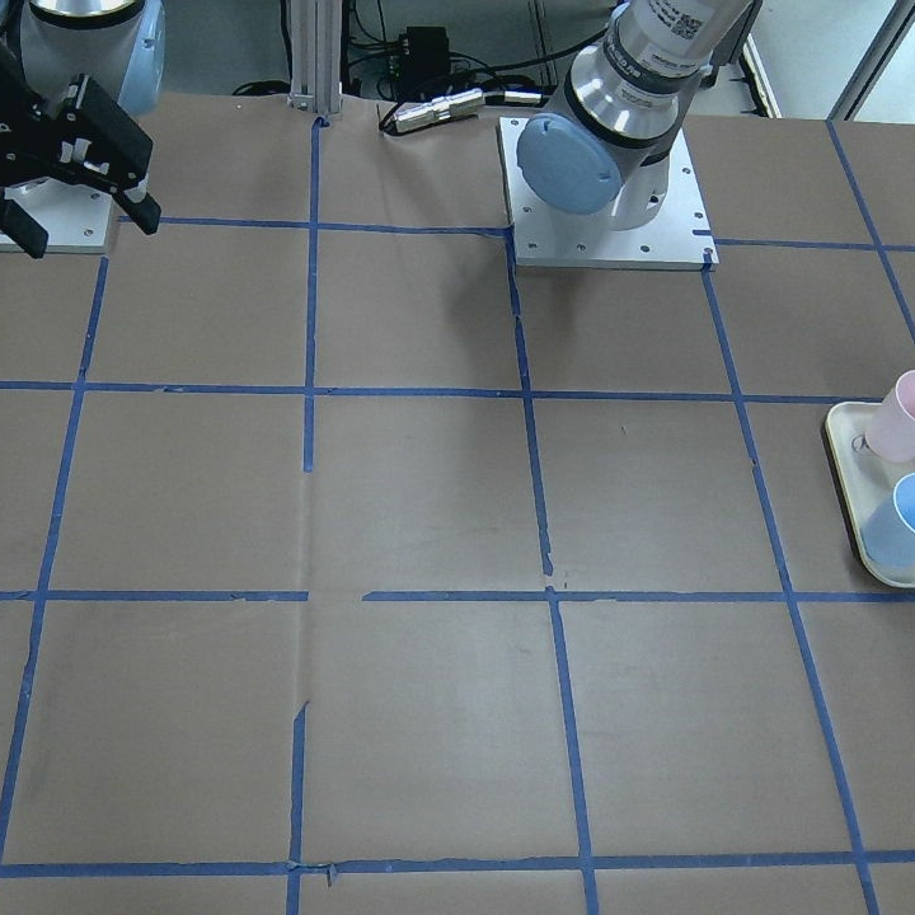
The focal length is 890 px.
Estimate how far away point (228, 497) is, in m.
0.903
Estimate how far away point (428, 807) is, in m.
0.761
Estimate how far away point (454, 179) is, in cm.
114.4
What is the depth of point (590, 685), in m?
0.822
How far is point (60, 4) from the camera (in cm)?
86.9
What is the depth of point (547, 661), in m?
0.831
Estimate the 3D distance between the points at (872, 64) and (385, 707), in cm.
178.8
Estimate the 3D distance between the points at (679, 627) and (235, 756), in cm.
43.6
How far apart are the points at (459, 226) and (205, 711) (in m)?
0.649
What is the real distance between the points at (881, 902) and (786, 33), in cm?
261.3
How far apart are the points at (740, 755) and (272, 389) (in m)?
0.585
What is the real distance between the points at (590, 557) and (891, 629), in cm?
29.8
